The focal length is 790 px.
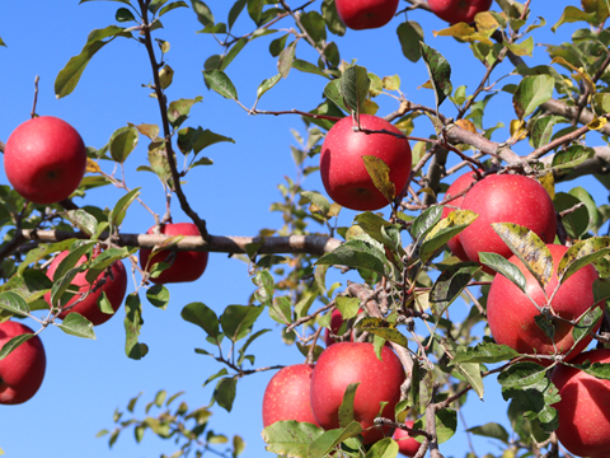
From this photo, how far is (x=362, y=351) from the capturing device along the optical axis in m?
1.87

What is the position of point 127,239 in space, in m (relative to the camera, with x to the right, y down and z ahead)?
(-0.58, 0.04, 2.56)

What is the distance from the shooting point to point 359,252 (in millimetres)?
1504

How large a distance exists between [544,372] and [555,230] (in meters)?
0.49

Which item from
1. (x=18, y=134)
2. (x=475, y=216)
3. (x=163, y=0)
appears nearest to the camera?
(x=475, y=216)

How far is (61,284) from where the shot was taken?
198 cm

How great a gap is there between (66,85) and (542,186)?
1.39m

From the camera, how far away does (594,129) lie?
187 centimetres

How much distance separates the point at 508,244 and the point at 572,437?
0.52m

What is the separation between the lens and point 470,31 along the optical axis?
9.01ft

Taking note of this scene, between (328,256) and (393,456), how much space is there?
1.37 feet

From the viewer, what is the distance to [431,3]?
3255 mm

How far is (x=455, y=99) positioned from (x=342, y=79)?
1.10 meters

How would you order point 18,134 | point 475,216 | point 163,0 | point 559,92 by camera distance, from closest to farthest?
point 475,216 → point 163,0 → point 18,134 → point 559,92

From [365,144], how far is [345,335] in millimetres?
508

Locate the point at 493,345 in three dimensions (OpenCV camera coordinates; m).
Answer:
(0.34, 0.21, 1.46)

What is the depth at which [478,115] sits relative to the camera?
9.90 feet

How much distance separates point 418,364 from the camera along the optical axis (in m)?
1.66

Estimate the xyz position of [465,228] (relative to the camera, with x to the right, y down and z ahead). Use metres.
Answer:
(0.31, 0.00, 1.56)

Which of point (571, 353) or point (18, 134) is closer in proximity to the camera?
point (571, 353)

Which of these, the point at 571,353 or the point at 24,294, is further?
the point at 24,294

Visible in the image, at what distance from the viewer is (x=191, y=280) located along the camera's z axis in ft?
9.60

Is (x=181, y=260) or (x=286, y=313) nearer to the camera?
(x=286, y=313)
